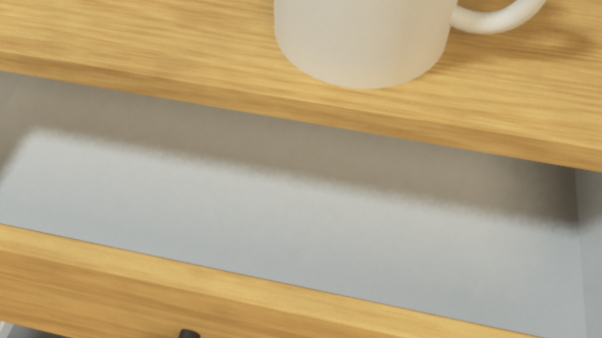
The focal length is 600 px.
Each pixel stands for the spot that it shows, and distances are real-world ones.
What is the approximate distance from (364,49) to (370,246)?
0.14m

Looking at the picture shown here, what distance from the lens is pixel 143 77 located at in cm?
29.0

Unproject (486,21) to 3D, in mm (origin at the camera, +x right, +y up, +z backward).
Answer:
(84, 67, -274)

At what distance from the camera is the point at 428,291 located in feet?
1.14

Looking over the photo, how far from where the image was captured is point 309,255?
36.2 centimetres

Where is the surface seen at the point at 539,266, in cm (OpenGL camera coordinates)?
(14.2, -5.8, -36.0)

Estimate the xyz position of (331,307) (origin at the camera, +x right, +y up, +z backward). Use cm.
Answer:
(1.2, -5.5, -23.5)

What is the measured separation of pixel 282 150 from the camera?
410mm

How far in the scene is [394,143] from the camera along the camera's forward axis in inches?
16.34

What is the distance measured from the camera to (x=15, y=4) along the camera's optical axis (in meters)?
0.32

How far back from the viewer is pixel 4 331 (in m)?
0.49

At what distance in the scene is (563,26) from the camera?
1.025ft

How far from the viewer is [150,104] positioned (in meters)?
0.43

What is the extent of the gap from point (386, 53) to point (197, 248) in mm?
172
